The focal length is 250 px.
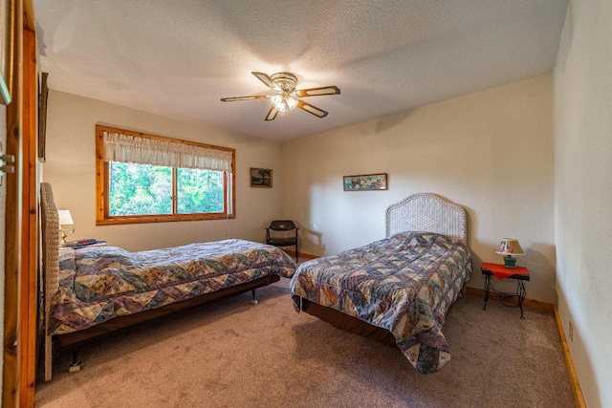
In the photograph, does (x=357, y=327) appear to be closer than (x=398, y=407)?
No

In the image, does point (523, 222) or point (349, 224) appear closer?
point (523, 222)

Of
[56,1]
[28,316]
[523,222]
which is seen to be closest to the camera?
[28,316]

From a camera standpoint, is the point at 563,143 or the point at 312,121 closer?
the point at 563,143

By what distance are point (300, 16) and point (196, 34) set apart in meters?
0.88

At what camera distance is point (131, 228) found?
3639mm

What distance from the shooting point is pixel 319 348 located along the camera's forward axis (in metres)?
2.11

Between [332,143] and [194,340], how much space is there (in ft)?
12.6

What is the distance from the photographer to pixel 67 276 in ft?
6.21

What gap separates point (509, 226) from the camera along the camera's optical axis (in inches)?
119

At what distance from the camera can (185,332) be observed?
237 centimetres

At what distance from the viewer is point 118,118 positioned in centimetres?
351

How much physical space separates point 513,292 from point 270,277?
9.54 ft

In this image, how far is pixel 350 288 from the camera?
2.03 m

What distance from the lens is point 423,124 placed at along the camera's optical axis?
3693 mm

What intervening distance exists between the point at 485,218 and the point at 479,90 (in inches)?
63.6

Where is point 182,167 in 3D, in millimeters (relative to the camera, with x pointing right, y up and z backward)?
(-2029, 595, -4125)

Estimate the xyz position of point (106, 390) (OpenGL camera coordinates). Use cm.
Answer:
(-132, -123, -167)

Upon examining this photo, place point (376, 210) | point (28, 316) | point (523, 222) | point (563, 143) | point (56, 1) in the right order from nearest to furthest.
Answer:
1. point (28, 316)
2. point (56, 1)
3. point (563, 143)
4. point (523, 222)
5. point (376, 210)

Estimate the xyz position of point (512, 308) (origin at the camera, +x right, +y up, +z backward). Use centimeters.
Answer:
(233, -118, -285)

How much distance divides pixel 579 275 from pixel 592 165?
0.82m

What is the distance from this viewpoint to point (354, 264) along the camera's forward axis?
2445mm

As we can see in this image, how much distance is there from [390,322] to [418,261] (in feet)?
3.45
